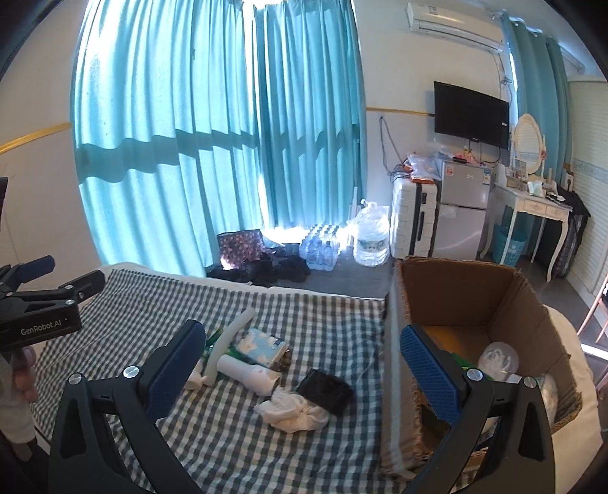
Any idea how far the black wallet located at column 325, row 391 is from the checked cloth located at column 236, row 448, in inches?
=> approximately 6.0 inches
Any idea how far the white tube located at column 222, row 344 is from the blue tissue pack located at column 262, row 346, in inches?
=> approximately 2.9 inches
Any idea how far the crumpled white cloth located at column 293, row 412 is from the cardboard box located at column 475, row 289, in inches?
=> approximately 12.9 inches
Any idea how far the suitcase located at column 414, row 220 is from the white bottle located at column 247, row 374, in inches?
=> approximately 57.9 inches
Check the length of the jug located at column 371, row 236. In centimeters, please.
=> approximately 46.5 centimeters
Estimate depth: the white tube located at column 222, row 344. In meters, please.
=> approximately 0.361 meters
